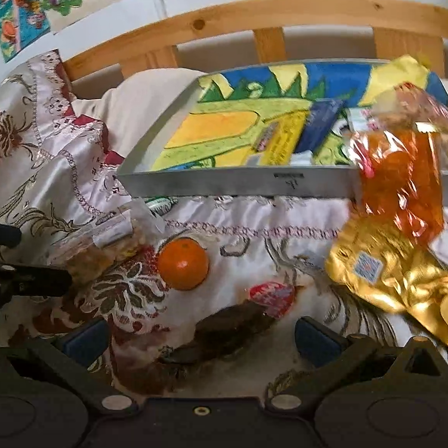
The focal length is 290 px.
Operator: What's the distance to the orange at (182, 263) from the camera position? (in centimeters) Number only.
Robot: 18.5
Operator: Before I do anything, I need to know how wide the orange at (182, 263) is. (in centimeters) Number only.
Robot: 3.5
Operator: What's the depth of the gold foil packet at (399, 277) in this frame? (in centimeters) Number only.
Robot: 11.6
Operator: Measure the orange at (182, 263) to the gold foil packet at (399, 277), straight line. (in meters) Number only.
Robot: 0.128
